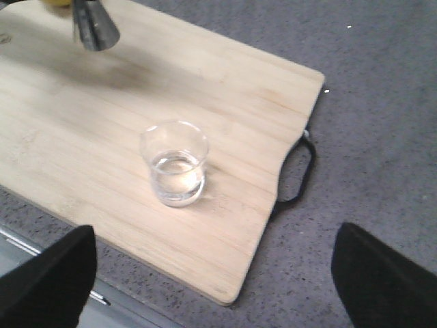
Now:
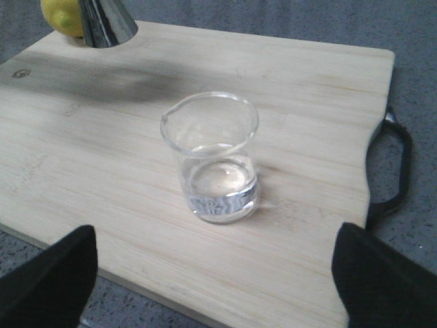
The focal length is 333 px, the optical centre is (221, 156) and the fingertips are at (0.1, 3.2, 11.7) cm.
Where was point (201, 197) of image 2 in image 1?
[163, 189]
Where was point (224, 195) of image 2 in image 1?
[180, 192]
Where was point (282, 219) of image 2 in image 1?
[216, 207]
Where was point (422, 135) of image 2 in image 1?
[326, 150]
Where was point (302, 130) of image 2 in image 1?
[242, 138]
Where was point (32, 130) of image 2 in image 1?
[22, 104]
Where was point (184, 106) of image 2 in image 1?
[157, 127]
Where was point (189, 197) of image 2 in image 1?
[154, 186]
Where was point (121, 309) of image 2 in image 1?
[101, 257]
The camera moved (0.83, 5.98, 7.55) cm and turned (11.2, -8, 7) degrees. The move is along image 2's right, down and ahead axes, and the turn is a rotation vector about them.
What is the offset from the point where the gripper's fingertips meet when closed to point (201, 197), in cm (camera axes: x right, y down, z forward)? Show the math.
In image 1: (163, 189)
Lens distortion: small
Corrected for the turn = (163, 189) rotated by (-11.2, 8, -7) degrees = (217, 260)
Parallax in y = 260 - 197 = 63 px
Pixels from centre = 260 - 156 = 104 px
Depth = (focal length × move down - pixels from centre × move ahead) / parallax = (333 × 5.98 - 104 × 7.55) / 63 = (1991.34 - 785.2) / 63 = 1206.14 / 63 = 19.1 cm
Right of the camera = (x - centre x) × depth / focal length = (201 - 221) × 19.1 / 333 = -1.1 cm
Down from the camera = (y - centre y) × depth / focal length = (197 - 156) × 19.1 / 333 = 2.4 cm
From the fingertips = (right, down, depth) - fingertips = (-1.1, 2.4, 19.1) - (0.1, 3.2, 11.7) = (-1.2, -0.8, 7.4) cm
Between the fingers? no
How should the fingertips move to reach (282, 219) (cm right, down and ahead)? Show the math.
In image 1: (216, 207)
Lens distortion: small
Corrected for the turn = (216, 207) rotated by (-11.2, 8, -7) degrees = (275, 275)
Parallax in y = 275 - 219 = 56 px
Pixels from centre = 275 - 156 = 119 px
Depth = (focal length × move down - pixels from centre × move ahead) / parallax = (333 × 5.98 - 119 × 7.55) / 56 = (1991.34 - 898.45) / 56 = 1092.89 / 56 = 19.5 cm
Right of the camera = (x - centre x) × depth / focal length = (282 - 221) × 19.5 / 333 = 3.6 cm
Down from the camera = (y - centre y) × depth / focal length = (219 - 156) × 19.5 / 333 = 3.7 cm
From the fingertips = (right, down, depth) - fingertips = (3.6, 3.7, 19.5) - (0.1, 3.2, 11.7) = (3.5, 0.5, 7.8) cm
Between the fingers? no
